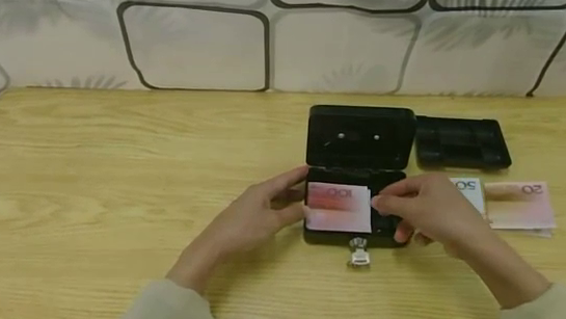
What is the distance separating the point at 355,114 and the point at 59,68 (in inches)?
16.91

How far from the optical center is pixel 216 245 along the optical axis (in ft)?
1.636

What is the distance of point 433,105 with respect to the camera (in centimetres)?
71.2

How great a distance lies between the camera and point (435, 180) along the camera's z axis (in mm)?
529

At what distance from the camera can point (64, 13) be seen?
608 millimetres

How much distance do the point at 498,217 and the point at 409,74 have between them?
24.0cm

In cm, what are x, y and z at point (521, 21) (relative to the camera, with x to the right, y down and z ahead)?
(30.6, -19.5, 61.2)

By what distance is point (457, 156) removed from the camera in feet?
2.161

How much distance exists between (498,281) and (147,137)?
1.523 feet

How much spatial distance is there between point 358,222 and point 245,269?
0.464ft

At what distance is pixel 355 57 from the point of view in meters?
0.670

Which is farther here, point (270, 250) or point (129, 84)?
point (129, 84)

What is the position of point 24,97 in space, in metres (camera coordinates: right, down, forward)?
(-0.375, -0.100, 0.722)

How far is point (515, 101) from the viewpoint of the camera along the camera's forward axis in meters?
0.733

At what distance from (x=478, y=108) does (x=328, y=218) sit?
295 mm

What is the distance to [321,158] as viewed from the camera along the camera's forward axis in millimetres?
623

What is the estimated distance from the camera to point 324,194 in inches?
24.44

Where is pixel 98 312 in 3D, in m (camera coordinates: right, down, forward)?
(-0.189, 0.170, 0.552)

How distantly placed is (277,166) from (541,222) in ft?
1.081
